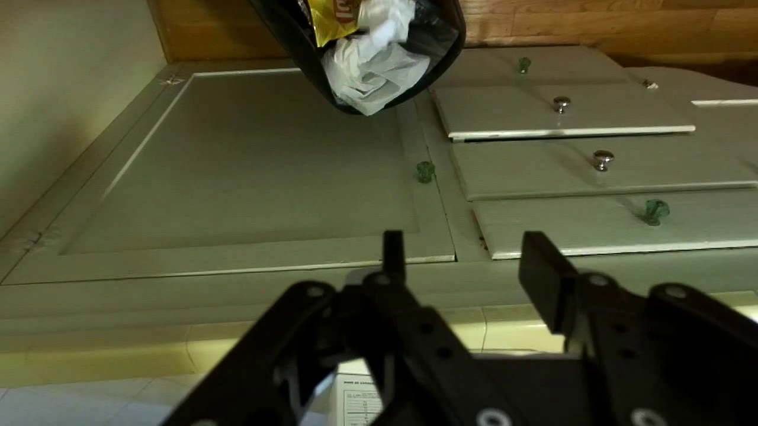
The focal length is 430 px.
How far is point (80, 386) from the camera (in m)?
0.46
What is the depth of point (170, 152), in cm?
72.4
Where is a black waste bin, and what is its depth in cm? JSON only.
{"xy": [295, 47], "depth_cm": 57.2}
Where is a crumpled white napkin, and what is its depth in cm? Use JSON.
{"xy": [373, 70], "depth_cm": 58.5}
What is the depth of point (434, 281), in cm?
49.7
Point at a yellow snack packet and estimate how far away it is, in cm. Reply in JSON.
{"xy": [331, 21], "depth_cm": 54.9}
